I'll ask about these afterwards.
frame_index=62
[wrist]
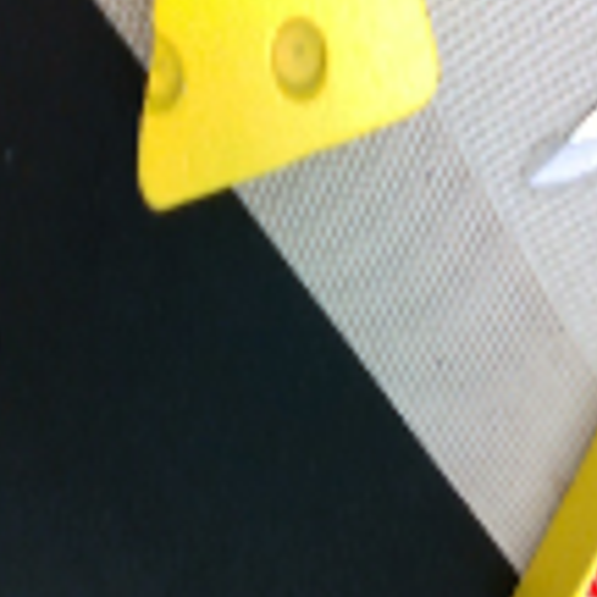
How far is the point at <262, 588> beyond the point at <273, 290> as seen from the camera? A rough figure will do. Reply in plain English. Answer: Around 32 millimetres, I think.
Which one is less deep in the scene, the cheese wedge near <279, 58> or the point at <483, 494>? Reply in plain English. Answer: The nearer one is the cheese wedge near <279, 58>.
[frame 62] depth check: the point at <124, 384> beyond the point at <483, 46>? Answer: yes
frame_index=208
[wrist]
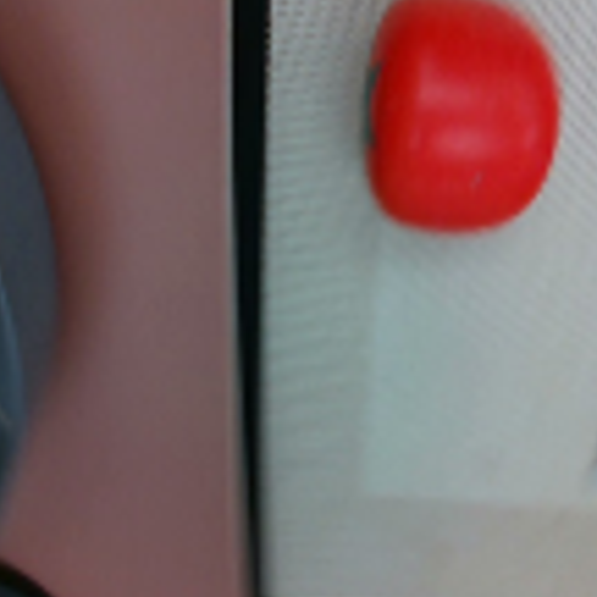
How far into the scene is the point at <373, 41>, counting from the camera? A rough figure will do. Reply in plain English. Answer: Approximately 215 millimetres.
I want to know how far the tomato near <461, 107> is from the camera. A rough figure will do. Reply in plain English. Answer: I'd estimate 191 millimetres.
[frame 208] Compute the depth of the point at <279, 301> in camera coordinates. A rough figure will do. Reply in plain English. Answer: I'd say 240 millimetres.
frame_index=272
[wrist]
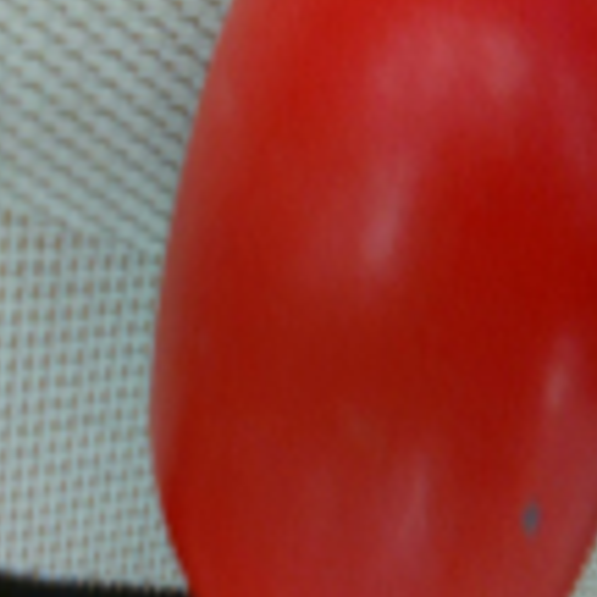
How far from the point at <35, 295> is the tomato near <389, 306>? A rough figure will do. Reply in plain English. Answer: That's roughly 60 millimetres.
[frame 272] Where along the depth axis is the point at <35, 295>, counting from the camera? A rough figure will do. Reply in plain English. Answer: Looks like 92 millimetres.
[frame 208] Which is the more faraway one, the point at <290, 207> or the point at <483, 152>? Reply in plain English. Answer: Looks like the point at <290, 207>.
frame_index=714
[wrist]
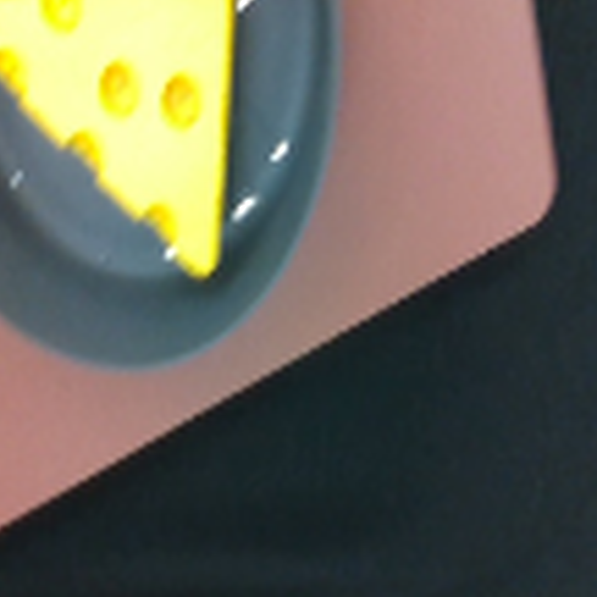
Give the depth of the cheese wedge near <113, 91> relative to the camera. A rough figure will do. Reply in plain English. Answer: That's 205 millimetres.
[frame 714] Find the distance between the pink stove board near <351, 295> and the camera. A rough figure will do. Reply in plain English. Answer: Close to 243 millimetres.
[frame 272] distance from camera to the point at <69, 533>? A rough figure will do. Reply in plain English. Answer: 103 millimetres from the camera.
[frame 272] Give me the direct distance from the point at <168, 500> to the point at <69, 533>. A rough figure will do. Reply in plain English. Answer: My estimate is 49 millimetres.
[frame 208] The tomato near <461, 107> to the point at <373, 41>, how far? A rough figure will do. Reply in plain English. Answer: I'd say 39 millimetres.
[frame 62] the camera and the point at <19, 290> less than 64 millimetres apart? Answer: no
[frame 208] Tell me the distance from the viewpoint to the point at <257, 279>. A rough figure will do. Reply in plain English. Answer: Depth: 236 millimetres.
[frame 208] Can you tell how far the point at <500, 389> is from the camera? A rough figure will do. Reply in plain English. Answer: Maybe 256 millimetres.
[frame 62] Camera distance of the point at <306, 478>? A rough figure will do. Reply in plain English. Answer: Its depth is about 167 millimetres.
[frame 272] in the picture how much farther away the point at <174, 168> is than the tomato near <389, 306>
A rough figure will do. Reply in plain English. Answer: Depth difference is 36 millimetres.
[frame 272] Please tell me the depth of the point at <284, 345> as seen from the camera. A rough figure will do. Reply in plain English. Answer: 52 millimetres from the camera.
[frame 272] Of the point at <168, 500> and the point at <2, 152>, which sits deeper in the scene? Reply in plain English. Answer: The point at <2, 152> is further.
